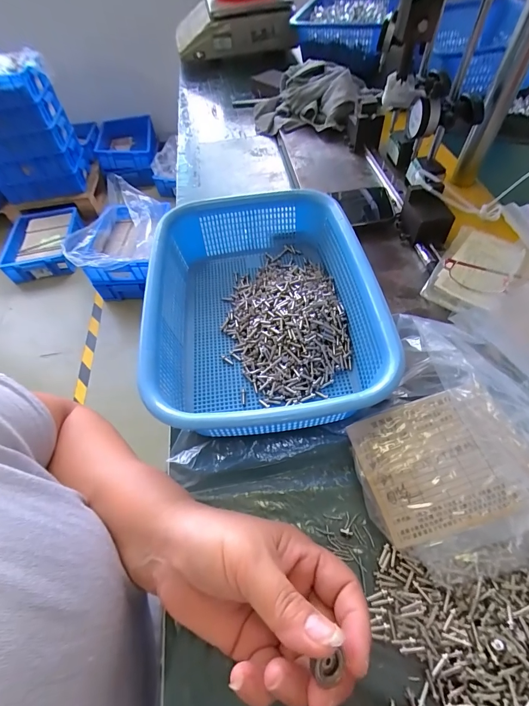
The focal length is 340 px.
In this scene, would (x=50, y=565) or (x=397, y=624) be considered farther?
(x=397, y=624)

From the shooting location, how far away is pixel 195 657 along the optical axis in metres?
0.219

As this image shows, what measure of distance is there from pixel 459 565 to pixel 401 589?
4.2 centimetres

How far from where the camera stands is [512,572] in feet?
0.737

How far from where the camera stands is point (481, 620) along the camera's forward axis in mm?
211

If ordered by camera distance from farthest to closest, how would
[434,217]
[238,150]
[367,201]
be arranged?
[238,150] > [367,201] > [434,217]

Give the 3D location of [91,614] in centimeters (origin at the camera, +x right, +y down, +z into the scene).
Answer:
(-9.6, 14.5, 18.8)

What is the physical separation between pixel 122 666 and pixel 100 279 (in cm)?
144.5

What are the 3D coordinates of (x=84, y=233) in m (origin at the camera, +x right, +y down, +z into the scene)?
(-0.750, -0.496, 1.416)

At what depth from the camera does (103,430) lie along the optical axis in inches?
13.11

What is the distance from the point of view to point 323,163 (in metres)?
0.553

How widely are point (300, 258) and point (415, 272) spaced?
0.453ft

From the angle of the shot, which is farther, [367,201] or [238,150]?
[238,150]

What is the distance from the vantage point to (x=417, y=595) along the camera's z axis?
0.742 ft

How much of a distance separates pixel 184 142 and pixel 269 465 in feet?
2.146

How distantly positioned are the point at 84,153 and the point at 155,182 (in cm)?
49.7

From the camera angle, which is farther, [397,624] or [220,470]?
[220,470]

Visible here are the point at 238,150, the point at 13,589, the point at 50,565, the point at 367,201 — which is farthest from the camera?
the point at 238,150

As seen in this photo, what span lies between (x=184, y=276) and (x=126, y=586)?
0.310m

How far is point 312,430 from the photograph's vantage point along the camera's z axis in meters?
0.300

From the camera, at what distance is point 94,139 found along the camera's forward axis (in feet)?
7.160

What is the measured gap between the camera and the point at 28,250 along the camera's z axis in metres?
1.663

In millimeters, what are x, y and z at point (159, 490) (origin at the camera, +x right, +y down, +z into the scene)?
(-76, 99, 245)
